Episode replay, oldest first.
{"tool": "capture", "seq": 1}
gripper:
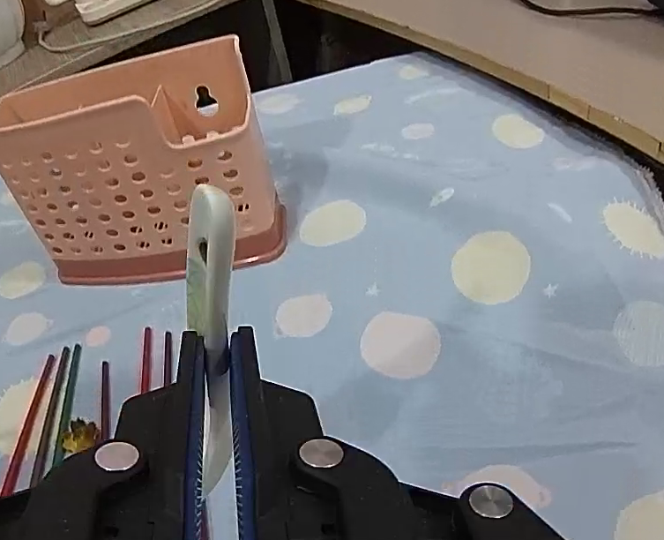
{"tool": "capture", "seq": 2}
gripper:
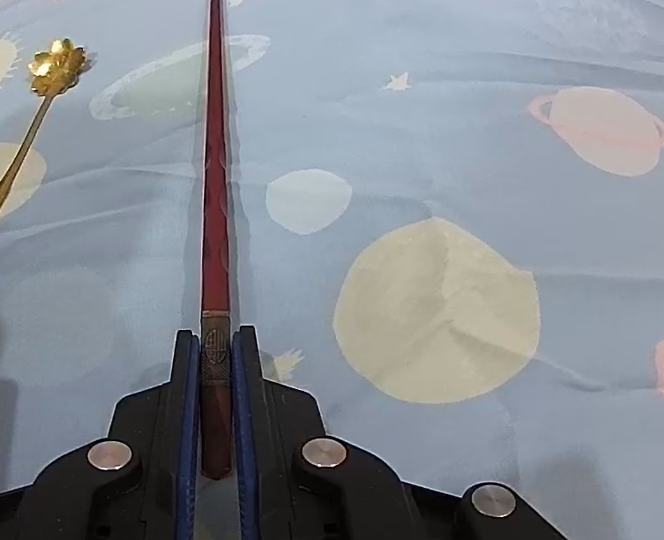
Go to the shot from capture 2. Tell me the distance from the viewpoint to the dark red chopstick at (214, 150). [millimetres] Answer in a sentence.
Looking through the camera, the dark red chopstick at (214, 150) is about 163 mm away.
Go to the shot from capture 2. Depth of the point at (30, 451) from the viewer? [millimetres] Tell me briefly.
The point at (30, 451) is at a depth of 124 mm.
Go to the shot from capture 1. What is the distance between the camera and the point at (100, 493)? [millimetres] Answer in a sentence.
The photo places the point at (100, 493) at a depth of 65 mm.
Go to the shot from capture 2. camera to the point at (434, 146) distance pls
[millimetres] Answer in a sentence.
Looking through the camera, the point at (434, 146) is about 166 mm away.
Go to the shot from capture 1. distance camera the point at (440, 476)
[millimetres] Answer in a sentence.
The z-distance from the camera to the point at (440, 476) is 260 mm.
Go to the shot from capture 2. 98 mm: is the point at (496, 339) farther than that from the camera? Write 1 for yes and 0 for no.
1
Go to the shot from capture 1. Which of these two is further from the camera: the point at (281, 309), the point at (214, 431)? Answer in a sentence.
Of the point at (281, 309) and the point at (214, 431), the more distant from the viewpoint is the point at (281, 309).
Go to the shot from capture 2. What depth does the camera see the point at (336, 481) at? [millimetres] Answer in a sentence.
Along the camera's viewing axis, the point at (336, 481) is 75 mm out.
